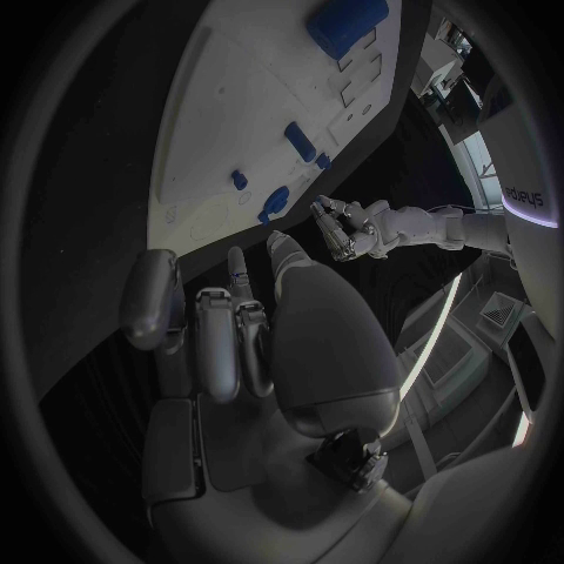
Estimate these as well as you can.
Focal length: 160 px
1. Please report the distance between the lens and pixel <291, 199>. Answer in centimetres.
39.3 centimetres
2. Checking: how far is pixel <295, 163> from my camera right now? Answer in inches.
9.6 inches
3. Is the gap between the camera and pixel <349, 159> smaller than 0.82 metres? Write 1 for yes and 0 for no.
1
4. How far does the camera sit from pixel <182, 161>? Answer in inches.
3.5 inches
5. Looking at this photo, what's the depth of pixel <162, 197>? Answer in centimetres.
9.8 centimetres
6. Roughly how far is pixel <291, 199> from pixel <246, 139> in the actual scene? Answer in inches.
11.4 inches
